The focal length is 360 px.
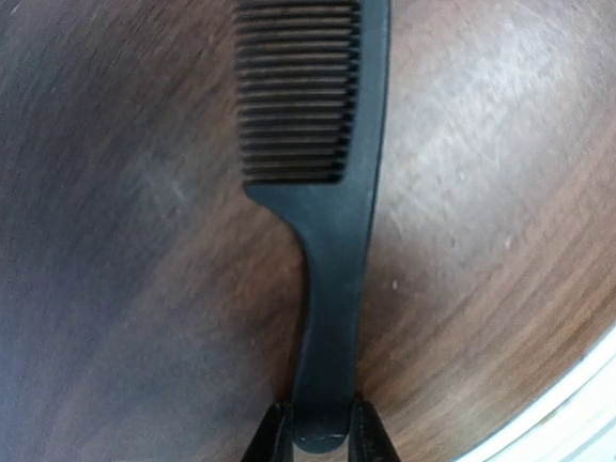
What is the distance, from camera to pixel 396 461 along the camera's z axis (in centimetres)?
6.3

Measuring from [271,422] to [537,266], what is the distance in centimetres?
7.7

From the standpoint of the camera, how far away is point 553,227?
0.241 ft

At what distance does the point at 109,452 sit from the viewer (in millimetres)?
110

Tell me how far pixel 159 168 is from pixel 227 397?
6.5cm

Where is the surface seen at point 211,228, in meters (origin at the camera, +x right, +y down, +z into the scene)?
(-0.020, -0.001, 0.074)

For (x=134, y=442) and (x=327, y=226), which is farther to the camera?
(x=134, y=442)

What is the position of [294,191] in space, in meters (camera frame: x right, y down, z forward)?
(-0.003, -0.008, 0.070)

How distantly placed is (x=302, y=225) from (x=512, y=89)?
0.172 feet

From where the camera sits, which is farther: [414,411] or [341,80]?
[414,411]

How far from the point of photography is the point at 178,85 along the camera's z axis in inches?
2.48

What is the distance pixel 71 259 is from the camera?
77 millimetres

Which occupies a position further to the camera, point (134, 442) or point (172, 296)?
point (134, 442)

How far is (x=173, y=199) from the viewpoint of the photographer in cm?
7.2

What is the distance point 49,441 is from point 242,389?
0.109 metres

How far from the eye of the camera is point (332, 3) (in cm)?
5.7

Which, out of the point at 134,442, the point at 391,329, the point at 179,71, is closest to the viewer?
the point at 179,71

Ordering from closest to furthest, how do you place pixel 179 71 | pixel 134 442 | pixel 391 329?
pixel 179 71 < pixel 391 329 < pixel 134 442

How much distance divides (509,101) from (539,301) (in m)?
0.053

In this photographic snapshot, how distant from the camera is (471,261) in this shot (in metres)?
0.077

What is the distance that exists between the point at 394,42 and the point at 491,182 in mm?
35

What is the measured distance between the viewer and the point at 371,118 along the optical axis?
6.4cm

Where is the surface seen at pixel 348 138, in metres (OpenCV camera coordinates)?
(0.008, -0.017, 0.066)
